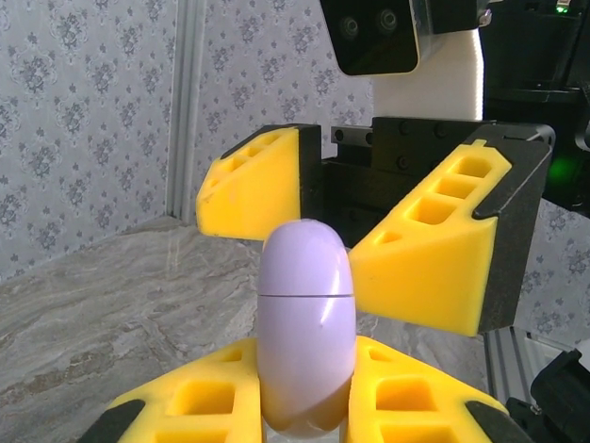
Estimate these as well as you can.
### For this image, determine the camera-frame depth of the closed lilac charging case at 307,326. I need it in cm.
7.0

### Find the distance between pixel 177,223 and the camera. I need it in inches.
32.9

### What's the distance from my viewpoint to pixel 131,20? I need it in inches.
25.4

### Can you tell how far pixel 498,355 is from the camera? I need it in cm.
61.8

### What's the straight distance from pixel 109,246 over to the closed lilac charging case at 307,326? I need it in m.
0.719

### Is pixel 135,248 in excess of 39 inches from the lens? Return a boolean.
false

